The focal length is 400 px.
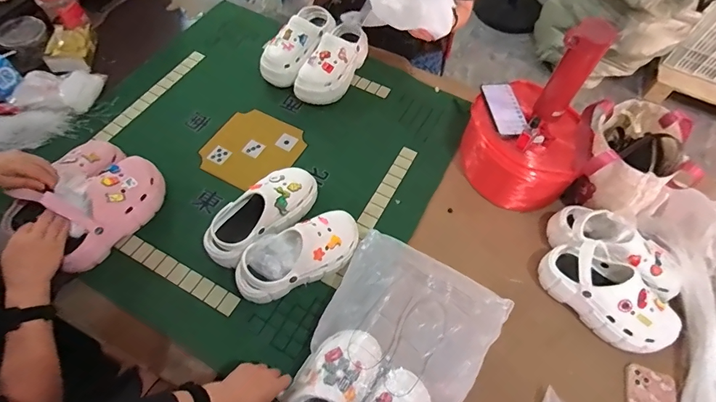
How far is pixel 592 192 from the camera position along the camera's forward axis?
0.836 meters

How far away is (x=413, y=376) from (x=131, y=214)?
600 mm

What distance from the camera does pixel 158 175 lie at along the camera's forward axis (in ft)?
2.690

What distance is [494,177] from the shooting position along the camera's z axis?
0.923 m

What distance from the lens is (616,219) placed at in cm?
76.0

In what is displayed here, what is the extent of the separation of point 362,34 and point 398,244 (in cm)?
56.4

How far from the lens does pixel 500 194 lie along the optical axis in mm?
927

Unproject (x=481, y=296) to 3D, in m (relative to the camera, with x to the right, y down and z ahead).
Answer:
(0.223, 0.172, 0.727)

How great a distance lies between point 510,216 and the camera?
0.859 m

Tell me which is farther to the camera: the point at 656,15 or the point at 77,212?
the point at 656,15

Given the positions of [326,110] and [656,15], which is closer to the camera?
[326,110]

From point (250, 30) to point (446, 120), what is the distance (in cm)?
57.9

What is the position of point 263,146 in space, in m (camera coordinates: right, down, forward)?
(-0.222, -0.128, 0.946)

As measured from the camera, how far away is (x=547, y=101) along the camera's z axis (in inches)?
33.62

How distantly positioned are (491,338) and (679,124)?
1.812 ft

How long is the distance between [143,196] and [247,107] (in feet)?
1.101

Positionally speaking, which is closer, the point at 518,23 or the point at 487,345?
the point at 487,345

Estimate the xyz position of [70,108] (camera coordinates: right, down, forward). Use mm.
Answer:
(-650, -209, 914)

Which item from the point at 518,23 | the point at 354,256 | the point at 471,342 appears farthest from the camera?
the point at 518,23

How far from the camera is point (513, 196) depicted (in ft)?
2.994

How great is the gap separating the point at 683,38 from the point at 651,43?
0.124 metres

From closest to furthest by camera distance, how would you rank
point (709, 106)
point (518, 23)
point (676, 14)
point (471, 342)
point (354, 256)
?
point (471, 342) → point (354, 256) → point (676, 14) → point (709, 106) → point (518, 23)

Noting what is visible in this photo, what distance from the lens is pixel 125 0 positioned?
114.3cm
